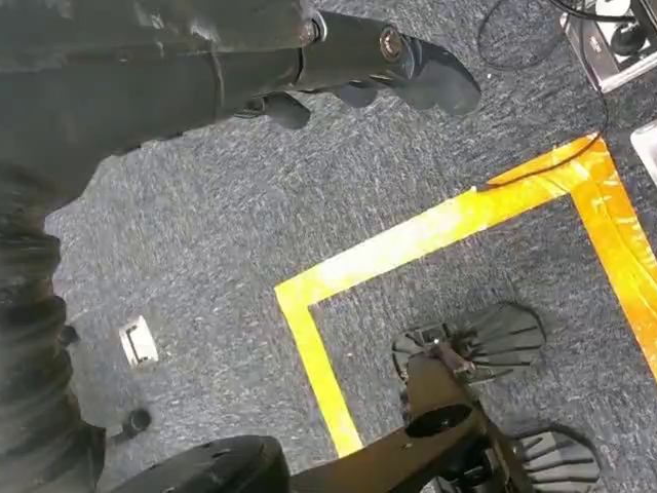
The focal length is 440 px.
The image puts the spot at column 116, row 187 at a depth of 43.1 in.
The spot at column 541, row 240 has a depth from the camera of 22.6 in.
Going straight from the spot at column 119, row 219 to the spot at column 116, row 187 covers 3.0 in.
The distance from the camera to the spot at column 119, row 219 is 43.2 in.
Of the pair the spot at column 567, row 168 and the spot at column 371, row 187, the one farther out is the spot at column 371, row 187.
